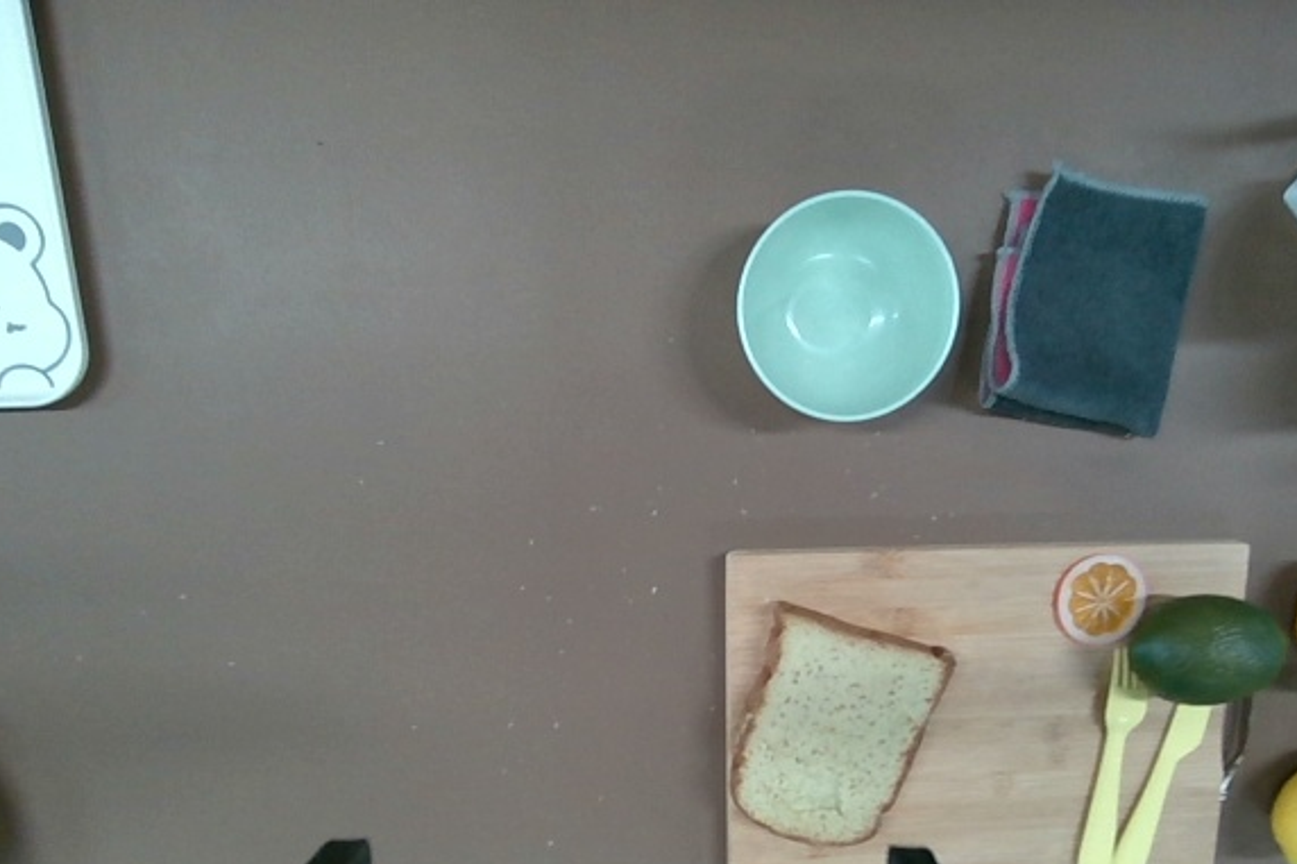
the cutting board camera depth: 0.569 m
d(the slice near [842, 697], the cutting board near [998, 783]): 0.130 m
range to the slice near [842, 697]: 0.535 m
the slice near [842, 697]_width: 0.108 m
